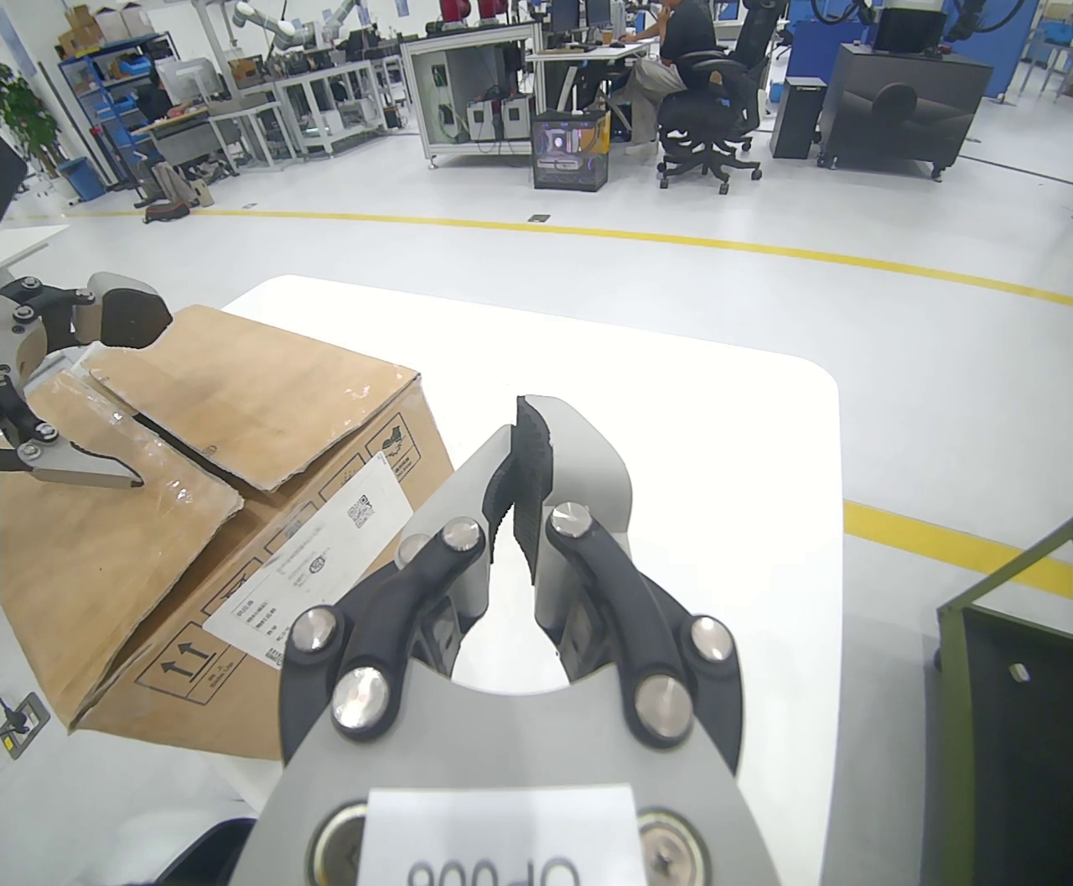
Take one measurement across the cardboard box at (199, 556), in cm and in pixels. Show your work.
Physical size ≈ 28.9 cm
Opposite edges: (144, 739), (270, 327)
Size in the image = √((270 - 144)² + (739 - 327)²) = 431 px
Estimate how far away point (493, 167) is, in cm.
311.7
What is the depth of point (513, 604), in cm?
32.5
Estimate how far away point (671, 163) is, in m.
2.73
